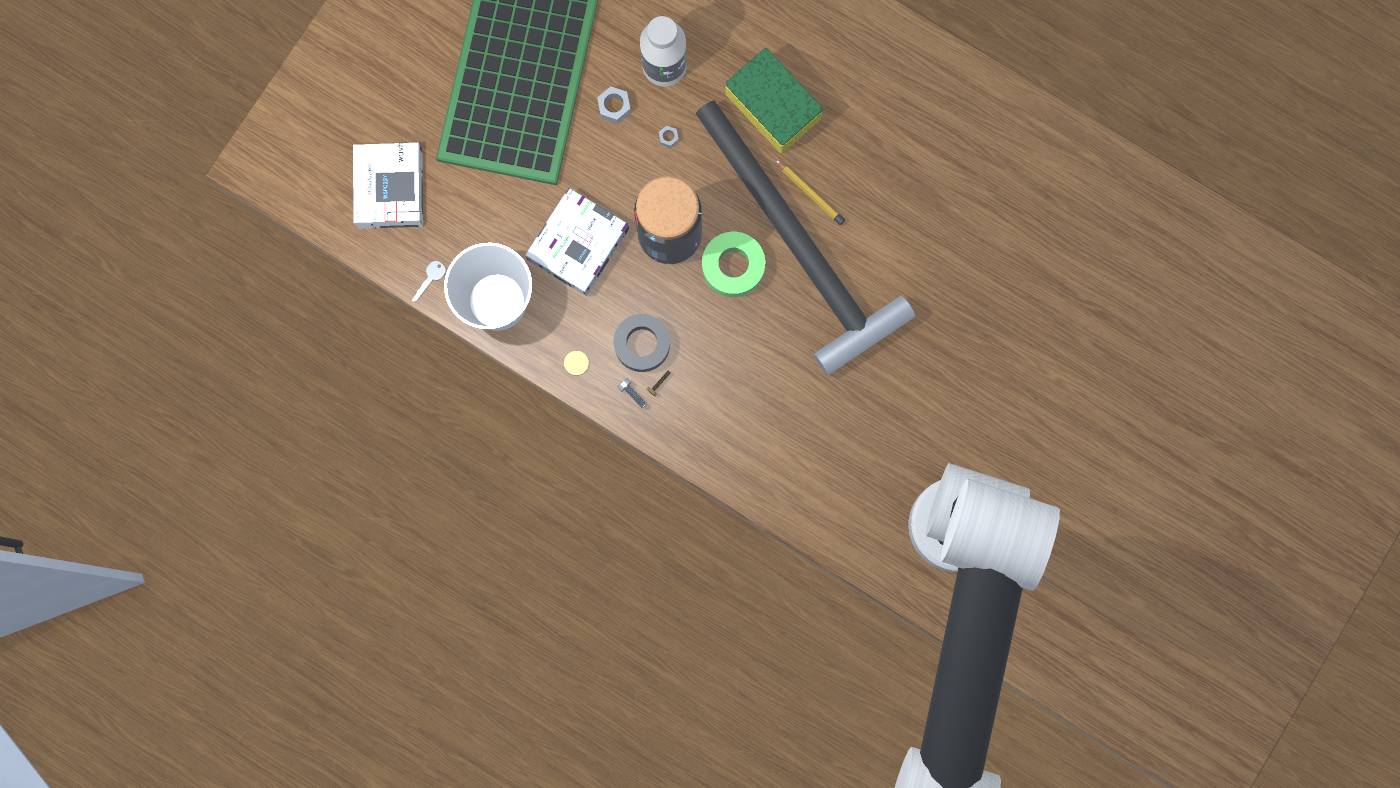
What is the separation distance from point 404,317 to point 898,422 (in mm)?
1133

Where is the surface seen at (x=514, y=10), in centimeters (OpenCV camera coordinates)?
(-19.7, -40.8, 205.8)

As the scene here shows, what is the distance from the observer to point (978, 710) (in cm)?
160.5

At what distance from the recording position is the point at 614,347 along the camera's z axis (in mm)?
2001

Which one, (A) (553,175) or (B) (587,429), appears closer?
(A) (553,175)

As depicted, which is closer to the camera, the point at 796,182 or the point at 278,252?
the point at 796,182

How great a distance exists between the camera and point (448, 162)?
6.696 ft

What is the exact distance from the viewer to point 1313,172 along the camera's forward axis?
9.664ft

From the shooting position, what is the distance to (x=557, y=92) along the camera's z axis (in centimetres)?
204.2

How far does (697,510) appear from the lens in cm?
287.8

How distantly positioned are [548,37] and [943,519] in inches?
26.75

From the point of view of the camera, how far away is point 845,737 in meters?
2.830

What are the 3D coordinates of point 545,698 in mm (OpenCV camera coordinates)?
(-227, 447, 2840)

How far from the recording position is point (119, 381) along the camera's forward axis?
114.58 inches

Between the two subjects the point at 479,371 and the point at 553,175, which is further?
the point at 479,371

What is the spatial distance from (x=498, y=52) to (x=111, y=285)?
1131 mm

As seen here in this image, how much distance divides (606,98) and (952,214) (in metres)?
0.386
